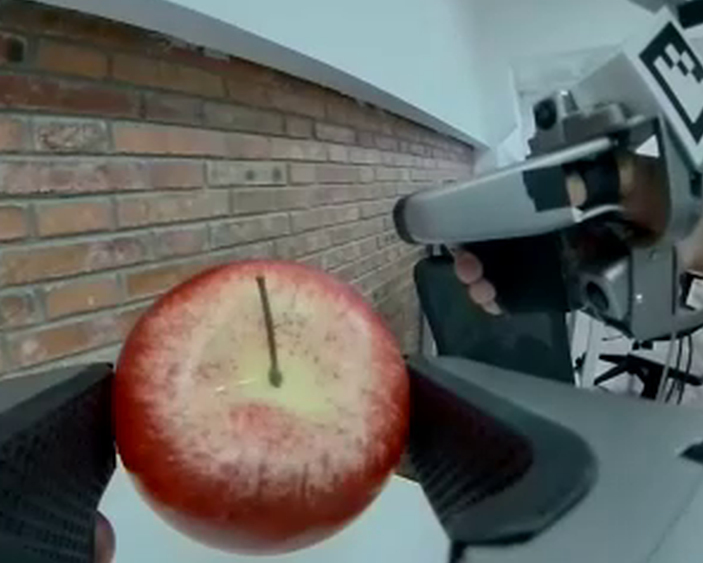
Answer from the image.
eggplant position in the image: not visible
